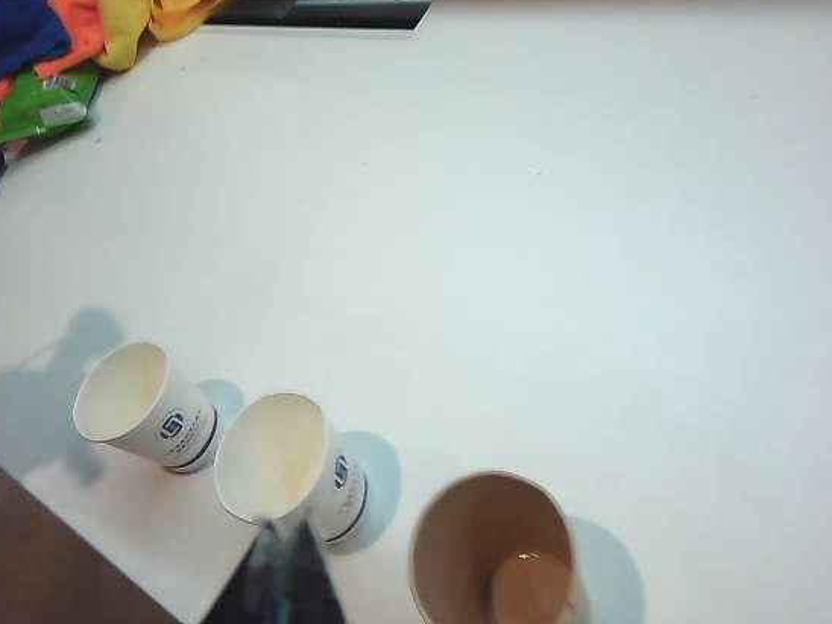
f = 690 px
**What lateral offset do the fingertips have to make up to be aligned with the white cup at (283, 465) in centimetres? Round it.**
Estimate: 4 centimeters left.

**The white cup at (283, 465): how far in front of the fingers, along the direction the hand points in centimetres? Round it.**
Close to 23 centimeters.

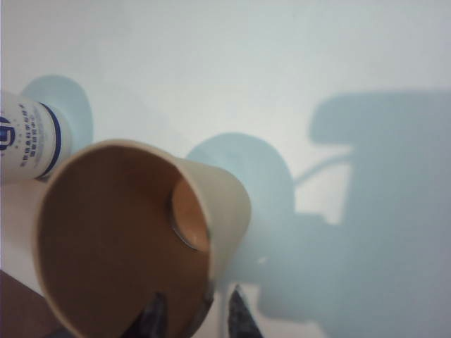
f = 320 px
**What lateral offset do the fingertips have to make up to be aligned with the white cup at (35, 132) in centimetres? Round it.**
Estimate: 11 centimeters left.

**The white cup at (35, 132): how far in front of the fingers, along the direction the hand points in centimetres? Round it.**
Close to 11 centimeters.

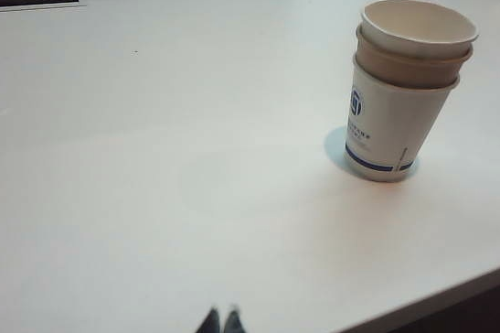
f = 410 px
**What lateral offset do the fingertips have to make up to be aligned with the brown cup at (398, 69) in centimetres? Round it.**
Estimate: 9 centimeters right.

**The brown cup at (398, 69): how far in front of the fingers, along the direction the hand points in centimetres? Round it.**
Close to 19 centimeters.

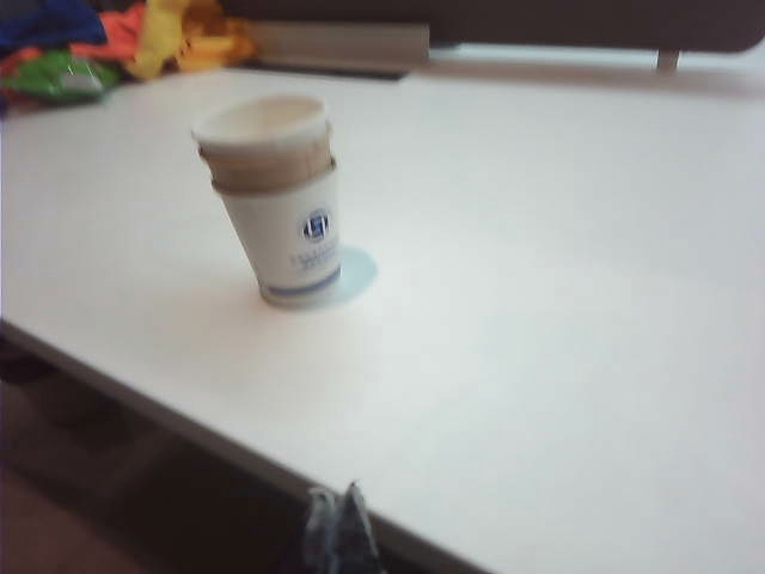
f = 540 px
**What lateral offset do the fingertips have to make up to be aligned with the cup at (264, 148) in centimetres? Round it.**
Estimate: 6 centimeters left.

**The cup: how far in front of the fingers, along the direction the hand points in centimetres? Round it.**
Close to 21 centimeters.

